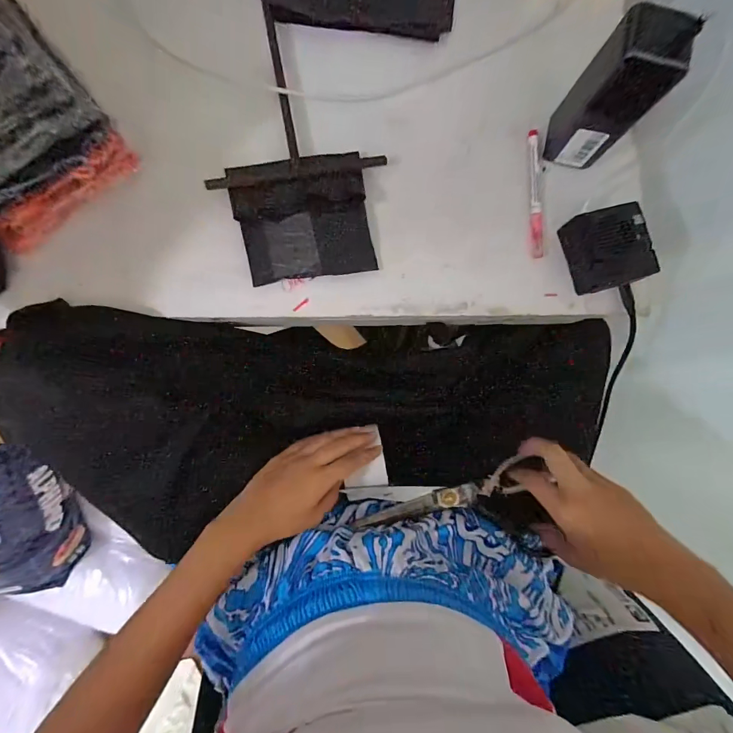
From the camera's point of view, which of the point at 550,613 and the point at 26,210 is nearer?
the point at 26,210

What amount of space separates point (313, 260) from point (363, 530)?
272 mm

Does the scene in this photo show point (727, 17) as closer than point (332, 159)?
No

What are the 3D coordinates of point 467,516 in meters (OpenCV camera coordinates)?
(0.108, 0.161, 0.412)

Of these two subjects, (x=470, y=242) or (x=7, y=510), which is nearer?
(x=470, y=242)

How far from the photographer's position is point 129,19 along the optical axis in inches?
15.72

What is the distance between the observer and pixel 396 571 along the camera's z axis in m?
0.337

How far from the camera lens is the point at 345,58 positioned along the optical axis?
16.67 inches

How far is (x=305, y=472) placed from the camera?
0.364m

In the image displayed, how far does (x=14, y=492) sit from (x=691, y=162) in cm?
126.6

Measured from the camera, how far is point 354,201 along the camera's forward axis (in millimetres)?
386

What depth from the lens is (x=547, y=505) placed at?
13.74 inches

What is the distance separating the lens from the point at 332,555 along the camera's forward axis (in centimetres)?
35.6

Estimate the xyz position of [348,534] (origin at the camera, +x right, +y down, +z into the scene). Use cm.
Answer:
(-1.8, 16.4, 37.5)

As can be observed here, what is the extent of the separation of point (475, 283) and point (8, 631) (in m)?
1.416

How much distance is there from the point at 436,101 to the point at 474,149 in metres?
0.068

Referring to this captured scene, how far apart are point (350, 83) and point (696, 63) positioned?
0.512 metres

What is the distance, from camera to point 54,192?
0.350 m

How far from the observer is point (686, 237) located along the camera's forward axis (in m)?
0.589

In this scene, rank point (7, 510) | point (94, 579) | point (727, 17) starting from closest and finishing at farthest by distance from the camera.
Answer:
1. point (727, 17)
2. point (7, 510)
3. point (94, 579)

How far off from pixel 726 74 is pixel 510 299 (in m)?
0.472

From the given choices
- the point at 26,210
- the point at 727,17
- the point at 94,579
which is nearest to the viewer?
the point at 26,210

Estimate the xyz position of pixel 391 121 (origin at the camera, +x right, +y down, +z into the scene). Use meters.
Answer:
(0.027, -0.262, 0.409)
